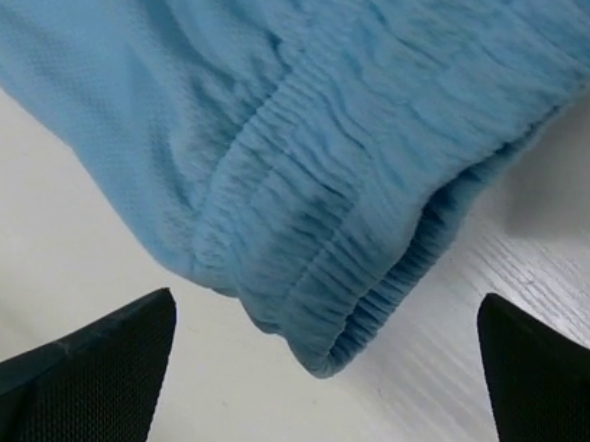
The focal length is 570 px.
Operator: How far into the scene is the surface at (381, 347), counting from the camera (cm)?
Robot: 19.7 centimeters
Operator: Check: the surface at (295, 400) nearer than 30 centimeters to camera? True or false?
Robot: true
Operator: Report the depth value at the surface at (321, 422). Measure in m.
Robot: 0.225 meters
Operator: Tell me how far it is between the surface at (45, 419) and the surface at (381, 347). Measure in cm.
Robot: 12.7 centimeters
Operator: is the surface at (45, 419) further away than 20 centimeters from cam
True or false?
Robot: false
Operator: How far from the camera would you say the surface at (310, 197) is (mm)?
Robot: 131 millimeters
